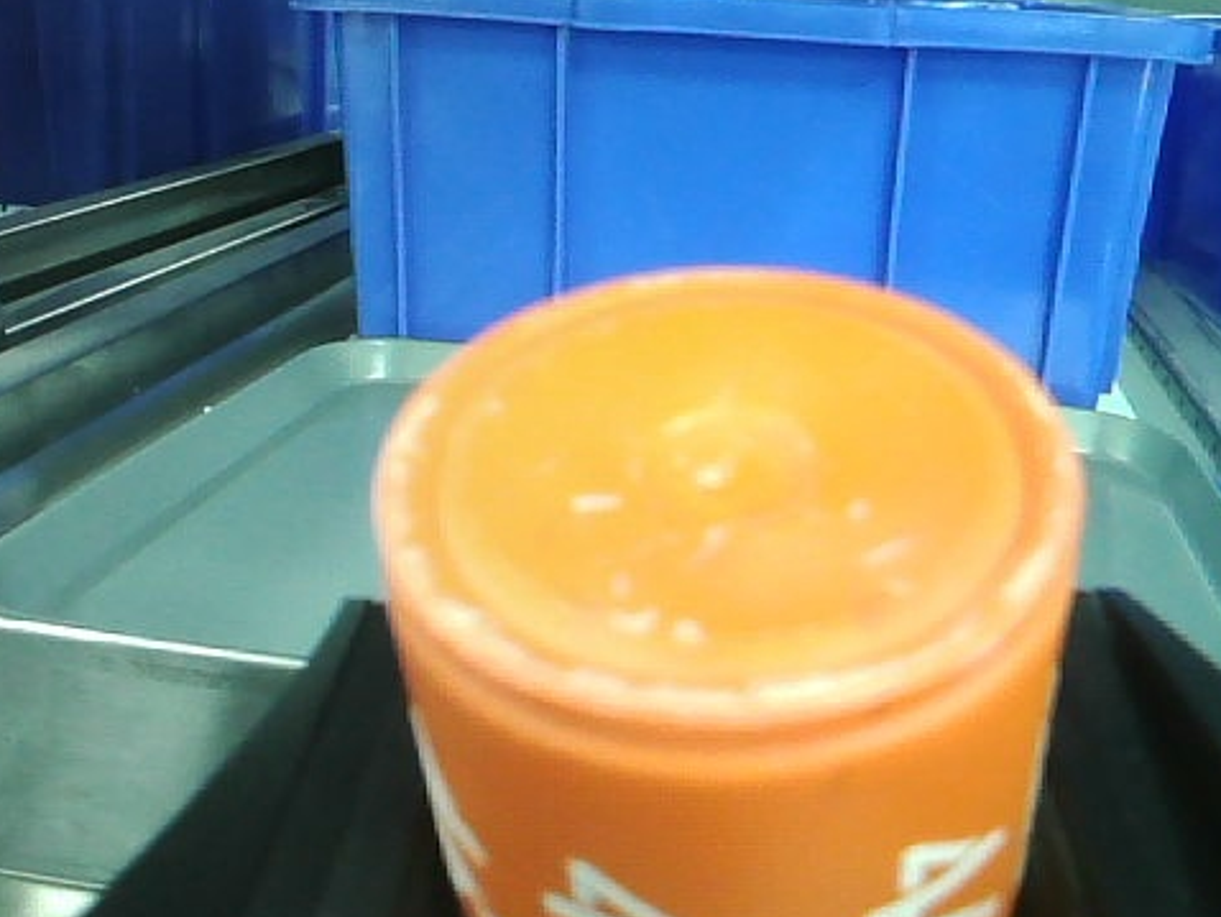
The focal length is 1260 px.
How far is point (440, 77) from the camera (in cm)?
51.0
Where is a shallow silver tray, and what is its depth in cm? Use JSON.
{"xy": [208, 507], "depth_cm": 41.6}
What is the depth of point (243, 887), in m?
0.075
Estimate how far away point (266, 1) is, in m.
0.976
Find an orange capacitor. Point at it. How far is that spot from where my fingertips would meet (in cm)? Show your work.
Where the fingertips would meet: at (717, 649), depth ≈ 12.0 cm
Orange capacitor: at (734, 632), depth ≈ 7.1 cm
Ahead = object depth - fingertip depth = 7.1 - 12.0 = -4.9 cm
Right of the fingertips ≈ 0.1 cm
Down from the fingertips ≈ -1.3 cm
Total distance = √(ahead² + right² + down²) = √((-4.9)² + 0.1² + (-1.3)²) = 5.1 cm
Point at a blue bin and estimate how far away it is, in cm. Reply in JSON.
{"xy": [744, 169], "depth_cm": 51.4}
